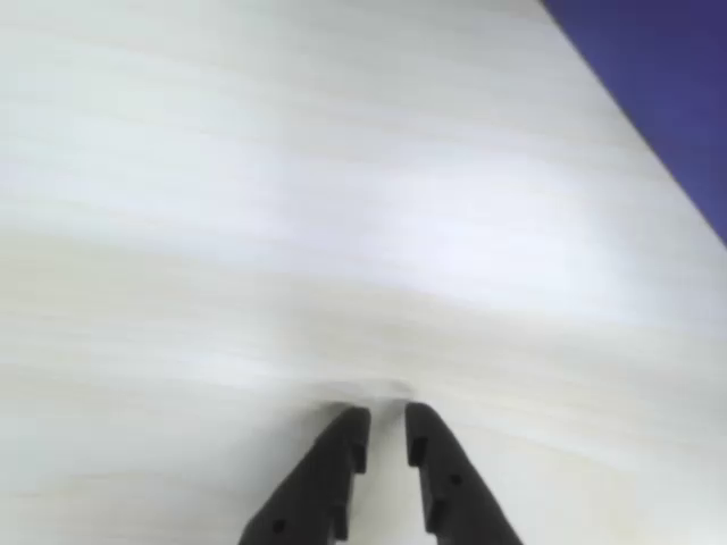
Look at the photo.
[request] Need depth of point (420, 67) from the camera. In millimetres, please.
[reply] About 126 millimetres.
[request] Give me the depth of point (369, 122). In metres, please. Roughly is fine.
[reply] About 0.13 metres.
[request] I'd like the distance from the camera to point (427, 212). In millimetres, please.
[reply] About 127 millimetres.
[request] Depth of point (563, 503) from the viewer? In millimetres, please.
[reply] About 129 millimetres.
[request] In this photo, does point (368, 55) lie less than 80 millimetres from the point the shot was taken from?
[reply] Nope.
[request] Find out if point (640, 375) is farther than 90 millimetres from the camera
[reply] Yep.
